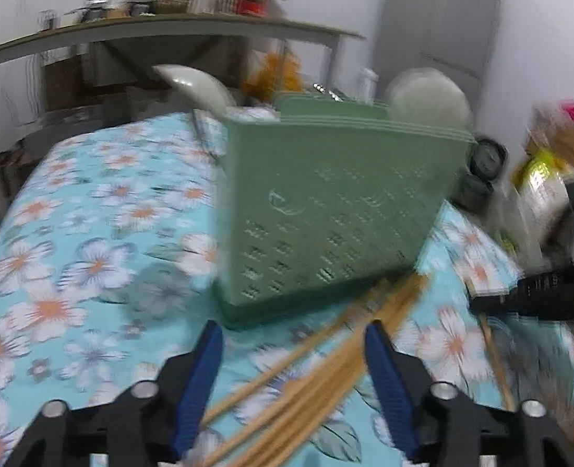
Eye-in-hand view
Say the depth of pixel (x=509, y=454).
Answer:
5.0 centimetres
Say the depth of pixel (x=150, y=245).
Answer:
26.7 centimetres
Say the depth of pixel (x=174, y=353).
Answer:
18.4 centimetres
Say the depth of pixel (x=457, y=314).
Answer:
24.5 centimetres
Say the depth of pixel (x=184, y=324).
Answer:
20.5 centimetres
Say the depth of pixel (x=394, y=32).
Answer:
180.4 centimetres
